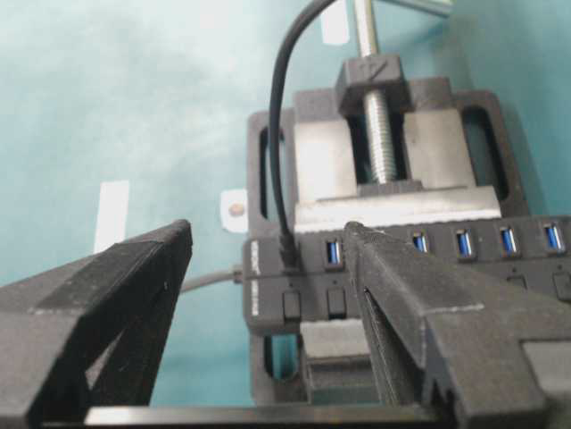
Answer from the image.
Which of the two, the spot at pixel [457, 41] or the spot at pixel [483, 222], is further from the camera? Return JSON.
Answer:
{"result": "spot at pixel [457, 41]"}
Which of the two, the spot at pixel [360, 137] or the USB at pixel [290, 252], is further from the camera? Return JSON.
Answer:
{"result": "spot at pixel [360, 137]"}
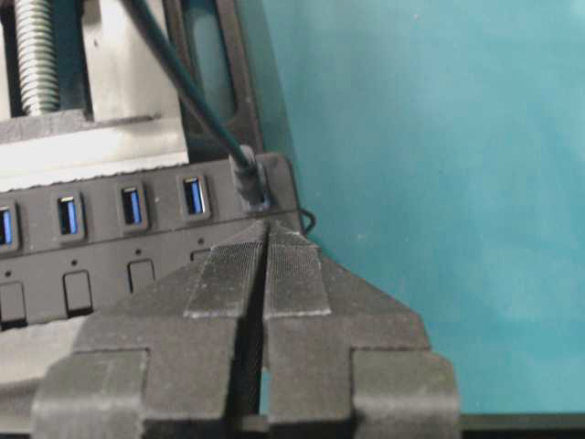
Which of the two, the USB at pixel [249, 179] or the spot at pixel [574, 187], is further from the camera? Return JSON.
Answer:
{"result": "spot at pixel [574, 187]"}
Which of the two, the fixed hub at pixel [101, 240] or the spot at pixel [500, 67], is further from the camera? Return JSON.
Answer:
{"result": "spot at pixel [500, 67]"}
